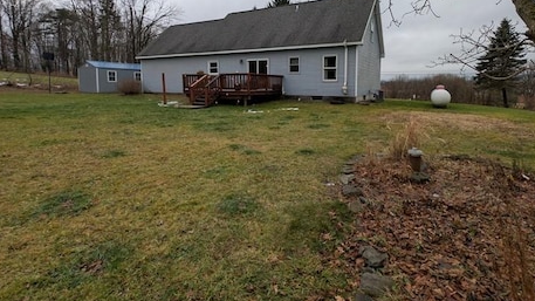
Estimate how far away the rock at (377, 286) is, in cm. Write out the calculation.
Edge pixels: (359, 284), (391, 284)
Real size: about 23.5 cm
Size in the image = 391 - 359 = 32 px
Focal length: about 280 px
Depth = focal length * real size / size in the image = 280 * 23.5 / 32 = 205.6 cm
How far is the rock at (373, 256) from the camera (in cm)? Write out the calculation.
Edge pixels: (360, 249), (385, 264)
Real size: about 24.1 cm
Size in the image = sqrt((385 - 360)^2 + (264 - 249)^2) = 29 px
Depth = focal length * real size / size in the image = 280 * 24.1 / 29 = 232.7 cm
